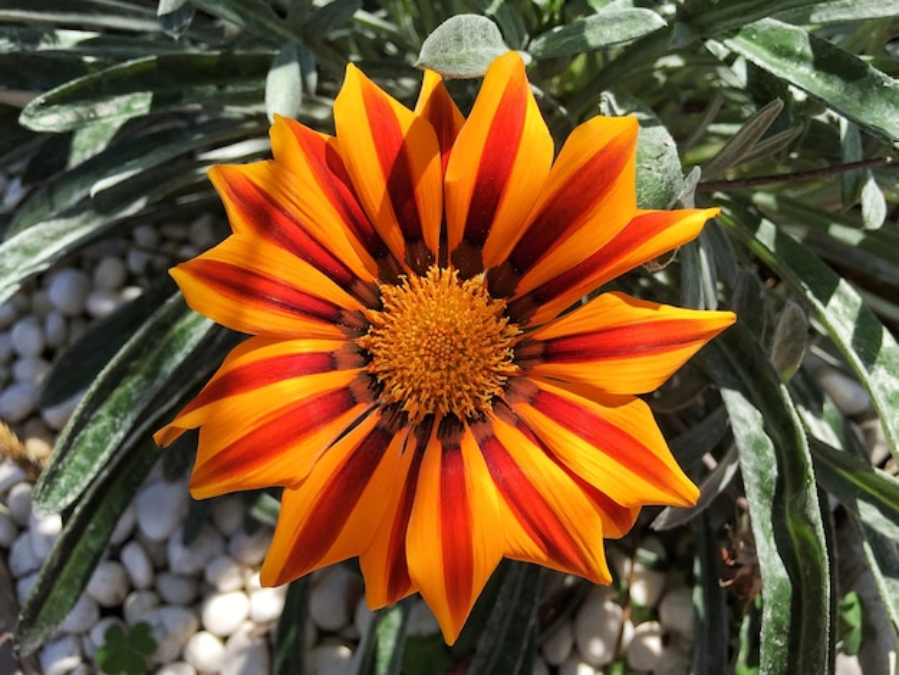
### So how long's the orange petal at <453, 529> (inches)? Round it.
1in.

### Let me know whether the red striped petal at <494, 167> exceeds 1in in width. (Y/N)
N.

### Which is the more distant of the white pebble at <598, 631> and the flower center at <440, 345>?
The white pebble.

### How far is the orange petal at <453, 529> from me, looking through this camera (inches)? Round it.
7in.

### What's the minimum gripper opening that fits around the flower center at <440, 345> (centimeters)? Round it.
2cm.

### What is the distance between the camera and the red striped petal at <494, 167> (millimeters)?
189mm.

